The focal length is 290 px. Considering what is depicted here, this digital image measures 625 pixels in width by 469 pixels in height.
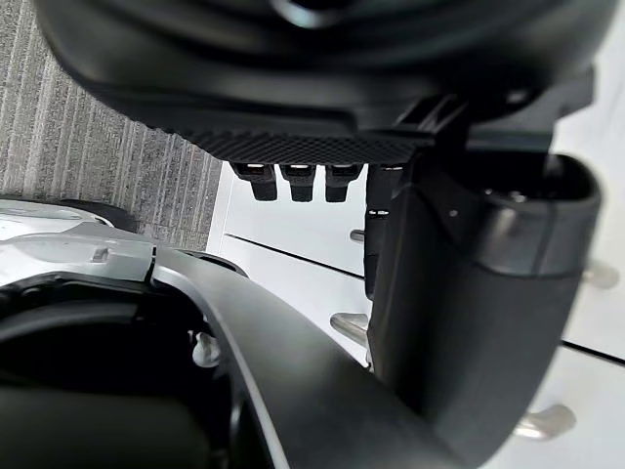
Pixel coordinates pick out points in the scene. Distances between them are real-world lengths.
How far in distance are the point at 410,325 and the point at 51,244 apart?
0.323 feet

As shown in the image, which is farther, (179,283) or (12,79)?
(12,79)

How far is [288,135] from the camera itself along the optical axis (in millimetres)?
68

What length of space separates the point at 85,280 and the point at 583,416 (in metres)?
0.177

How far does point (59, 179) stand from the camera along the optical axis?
469 mm

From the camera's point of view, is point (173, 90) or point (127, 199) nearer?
point (173, 90)

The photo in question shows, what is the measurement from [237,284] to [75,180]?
57.9cm

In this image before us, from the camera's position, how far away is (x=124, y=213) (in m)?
0.525

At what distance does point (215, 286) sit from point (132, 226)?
0.571m

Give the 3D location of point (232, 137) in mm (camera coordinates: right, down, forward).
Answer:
(-23, -27, 71)

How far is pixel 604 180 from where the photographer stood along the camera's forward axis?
11.2 cm

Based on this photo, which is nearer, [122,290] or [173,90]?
[173,90]

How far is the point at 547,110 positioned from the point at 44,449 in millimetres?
94

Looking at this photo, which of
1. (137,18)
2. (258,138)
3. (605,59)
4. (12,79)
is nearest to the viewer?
(137,18)

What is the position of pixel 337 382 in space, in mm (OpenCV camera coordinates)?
(2, 23, 51)

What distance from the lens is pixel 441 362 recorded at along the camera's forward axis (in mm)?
48

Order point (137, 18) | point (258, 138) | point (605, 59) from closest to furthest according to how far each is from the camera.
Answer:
point (137, 18) < point (258, 138) < point (605, 59)

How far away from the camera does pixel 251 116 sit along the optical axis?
0.054 meters

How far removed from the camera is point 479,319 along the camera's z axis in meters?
0.044

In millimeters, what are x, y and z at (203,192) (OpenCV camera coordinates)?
(-256, -117, 604)

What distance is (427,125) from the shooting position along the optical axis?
5.8 cm

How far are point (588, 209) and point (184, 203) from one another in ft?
2.095

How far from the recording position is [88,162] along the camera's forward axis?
0.488 metres
